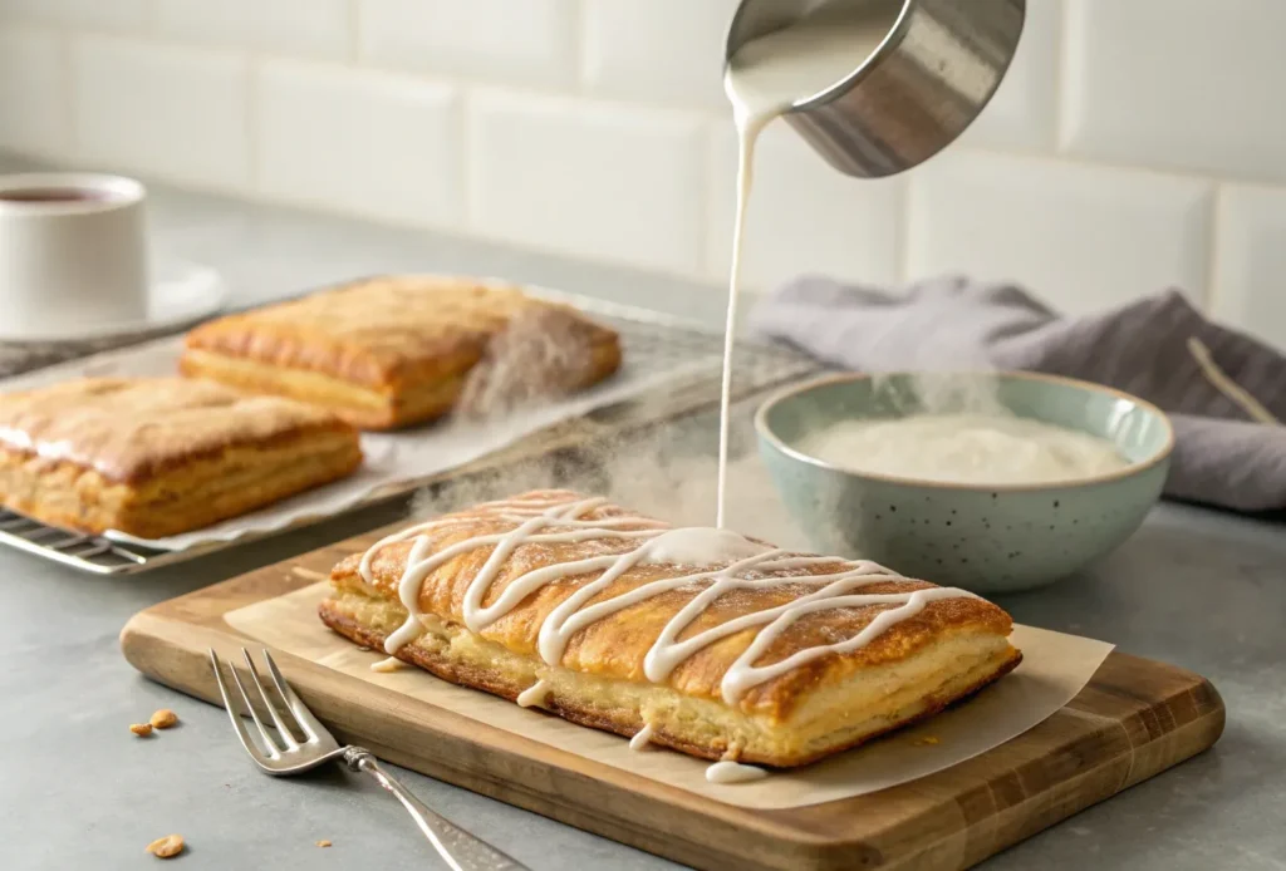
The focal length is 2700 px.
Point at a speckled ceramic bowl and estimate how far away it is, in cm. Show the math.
Pixel: (967, 511)
Opposite edges: (770, 473), (1161, 492)
Apparent size = √((1161 − 770)² + (492 − 473)²) = 391 px
True size ≈ 12.8 cm
Distance = focal length × true size ÷ apparent size = 2700 × 12.8 ÷ 391 = 88.4 cm
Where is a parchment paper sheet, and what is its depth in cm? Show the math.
Pixel: (798, 787)
Opposite edges: (231, 620), (1055, 710)
Apparent size = √((1055 − 231)² + (710 − 620)²) = 829 px
True size ≈ 23.9 cm
Distance = focal length × true size ÷ apparent size = 2700 × 23.9 ÷ 829 = 77.8 cm
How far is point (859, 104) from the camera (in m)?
0.85
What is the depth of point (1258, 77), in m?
1.08
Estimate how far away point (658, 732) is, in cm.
75.9
